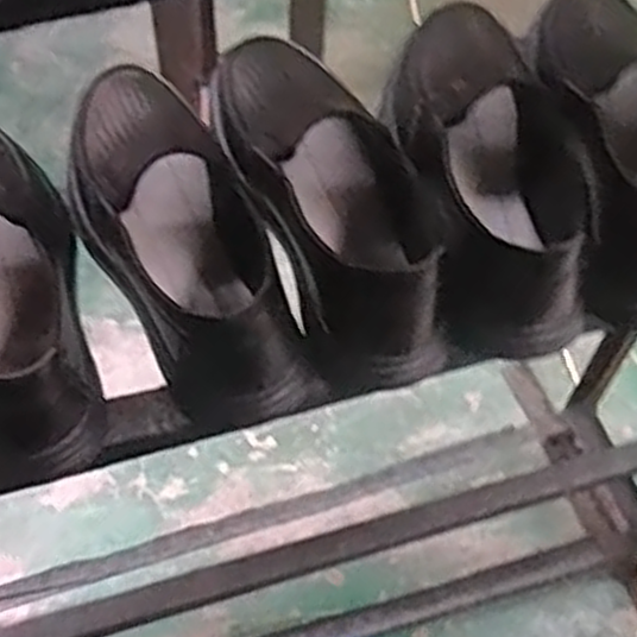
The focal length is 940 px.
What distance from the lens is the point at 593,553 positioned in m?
1.084

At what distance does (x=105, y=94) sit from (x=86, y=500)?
730 mm

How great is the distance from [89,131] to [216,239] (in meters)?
0.107

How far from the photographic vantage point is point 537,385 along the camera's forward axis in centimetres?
133.2

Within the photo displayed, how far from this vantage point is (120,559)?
1080 mm

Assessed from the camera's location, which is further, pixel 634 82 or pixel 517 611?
pixel 517 611

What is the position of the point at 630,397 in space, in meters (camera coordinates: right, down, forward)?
(0.443, 0.115, 1.364)

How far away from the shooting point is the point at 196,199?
0.616m

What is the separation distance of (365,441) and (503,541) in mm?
224

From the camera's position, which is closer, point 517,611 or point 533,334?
point 533,334

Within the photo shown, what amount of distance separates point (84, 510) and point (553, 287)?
0.845 m

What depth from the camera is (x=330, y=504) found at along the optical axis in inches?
43.77

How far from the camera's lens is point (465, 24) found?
2.186 feet

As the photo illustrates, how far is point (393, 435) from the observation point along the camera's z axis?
4.256 feet

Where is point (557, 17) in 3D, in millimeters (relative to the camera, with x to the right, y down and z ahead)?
(166, -209, 688)

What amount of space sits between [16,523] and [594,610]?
745 millimetres

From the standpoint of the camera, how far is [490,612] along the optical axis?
1.171 meters

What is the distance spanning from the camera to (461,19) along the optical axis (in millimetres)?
668

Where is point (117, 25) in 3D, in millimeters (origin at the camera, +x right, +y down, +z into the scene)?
(-376, -541, 1774)

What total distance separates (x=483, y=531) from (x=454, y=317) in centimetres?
74.2
